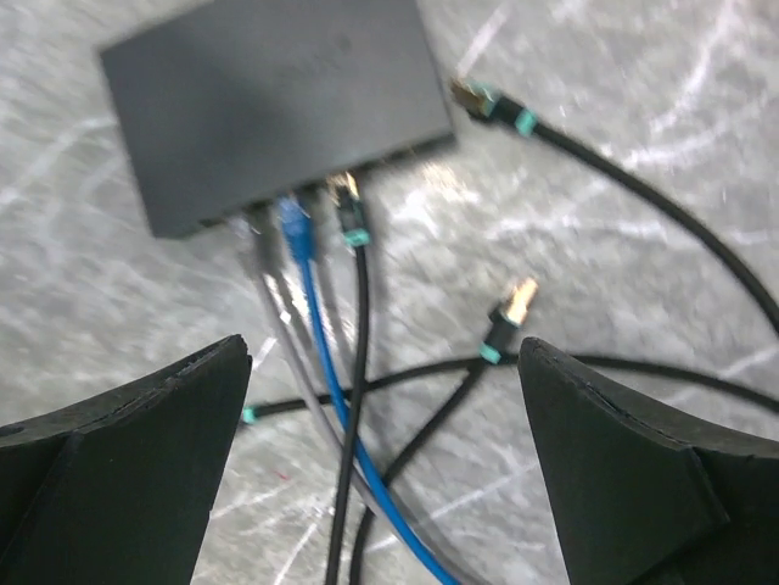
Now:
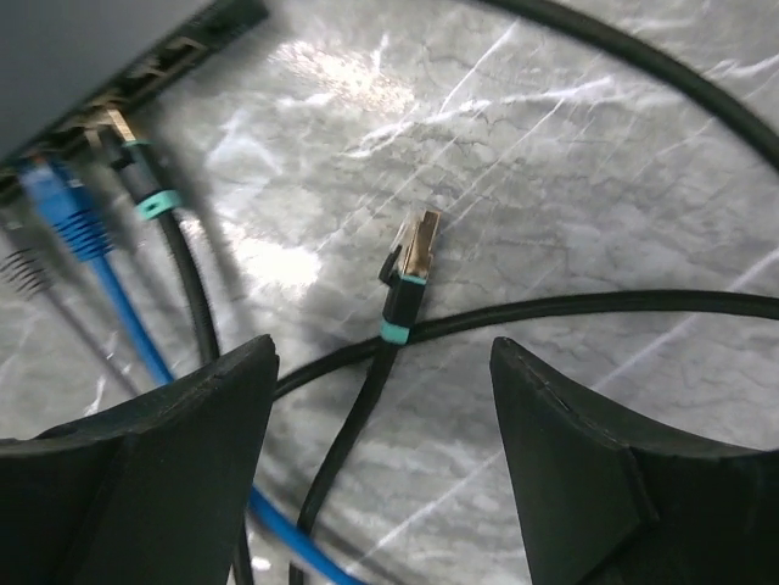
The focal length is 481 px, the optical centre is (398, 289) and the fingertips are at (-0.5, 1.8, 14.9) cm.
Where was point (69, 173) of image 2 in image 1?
[305, 207]
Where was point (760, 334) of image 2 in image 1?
[736, 413]
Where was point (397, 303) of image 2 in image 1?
[496, 335]
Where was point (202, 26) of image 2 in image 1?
[420, 141]
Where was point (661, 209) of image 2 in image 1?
[680, 313]
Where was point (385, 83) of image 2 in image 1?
[517, 197]
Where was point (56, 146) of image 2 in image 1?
[303, 189]
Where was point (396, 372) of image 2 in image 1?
[479, 385]
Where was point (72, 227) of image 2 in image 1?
[299, 240]
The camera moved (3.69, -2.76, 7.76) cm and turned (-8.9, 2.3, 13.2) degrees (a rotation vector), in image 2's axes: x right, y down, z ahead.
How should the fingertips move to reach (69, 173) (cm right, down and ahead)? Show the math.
Match in image 1: (305, 207)
Lens distortion: small
With the camera's turn undone = (305, 207) rotated by (8.9, -2.3, -13.2) degrees = (255, 154)
Shift in x = 255 - 69 = 186 px
Pixels from centre = 255 - 398 = -143 px
Depth = (focal length * move right - pixels from centre * move ahead) / shift = (481 * 3.69 - (-143) * 7.76) / 186 = (1774.89 - (-1109.68)) / 186 = 2884.57 / 186 = 15.5 cm
Right of the camera = (x - centre x) * depth / focal length = (69 - 398) * 15.5 / 481 = -10.6 cm
Down from the camera = (y - centre y) * depth / focal length = (173 - 289) * 15.5 / 481 = -3.7 cm
From the fingertips = (right, down, depth) - fingertips = (-10.6, -3.7, 15.5) - (-0.5, 1.8, 14.9) = (-10.1, -5.5, 0.6) cm
If I closed now, would that point be between the fingertips? no
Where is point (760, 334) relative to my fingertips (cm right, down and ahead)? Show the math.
Match in image 1: (736, 413)
Lens distortion: small
With the camera's turn undone = (736, 413) rotated by (8.9, -2.3, -13.2) degrees = (713, 260)
Shift in y = 260 - 334 = -74 px
Pixels from centre = 260 - 289 = -29 px
Depth = (focal length * move down - pixels from centre * move ahead) / shift = (481 * (-2.76) - (-29) * 7.76) / (-74) = (-1327.56 - (-225.04)) / (-74) = -1102.52 / (-74) = 14.9 cm
Right of the camera ~ 11.4 cm
Down from the camera ~ 1.4 cm
From the fingertips = (right, down, depth) - fingertips = (11.4, 1.4, 14.9) - (-0.5, 1.8, 14.9) = (11.9, -0.4, 0.0) cm
If I closed now, would that point be between the fingertips? no
